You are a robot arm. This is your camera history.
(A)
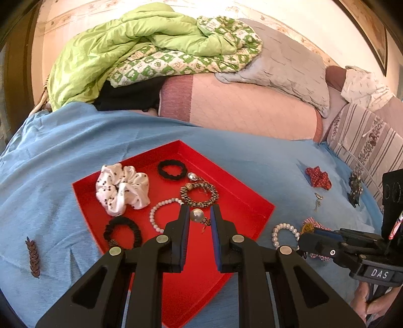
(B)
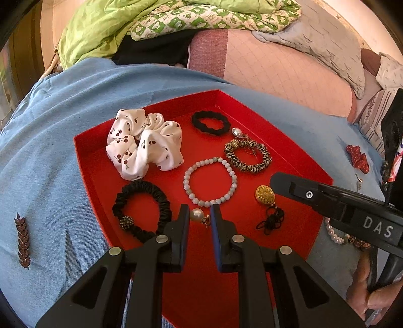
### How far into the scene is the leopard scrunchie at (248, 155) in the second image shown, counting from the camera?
about 200 millimeters

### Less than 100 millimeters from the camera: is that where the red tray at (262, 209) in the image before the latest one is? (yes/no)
no

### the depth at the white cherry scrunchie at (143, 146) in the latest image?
about 132 millimeters

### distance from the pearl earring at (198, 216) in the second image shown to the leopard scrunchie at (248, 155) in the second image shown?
about 114 millimeters

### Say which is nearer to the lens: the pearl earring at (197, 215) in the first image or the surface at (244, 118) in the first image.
the pearl earring at (197, 215) in the first image

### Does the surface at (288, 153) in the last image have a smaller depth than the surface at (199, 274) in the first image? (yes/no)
no

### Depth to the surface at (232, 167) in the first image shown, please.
about 350 millimeters

